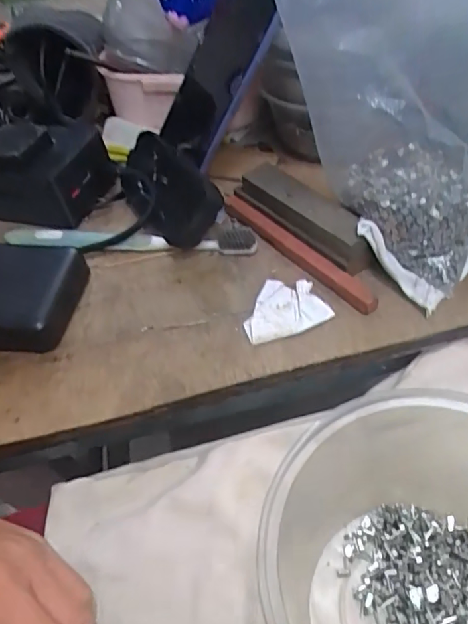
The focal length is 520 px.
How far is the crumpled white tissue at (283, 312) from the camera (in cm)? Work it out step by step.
Endpoints: (244, 330), (330, 307)
Physical size ≈ 5.6 cm
Apparent size = √((330 − 244)² + (330 − 307)²) = 89 px
Depth = focal length × physical size ÷ apparent size = 520 × 5.6 ÷ 89 = 32.7 cm
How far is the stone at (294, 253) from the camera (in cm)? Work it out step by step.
Endpoints: (227, 197), (376, 308)
Physical size ≈ 13.0 cm
Apparent size = √((376 − 227)² + (308 − 197)²) = 186 px
Depth = focal length × physical size ÷ apparent size = 520 × 13.0 ÷ 186 = 36.3 cm
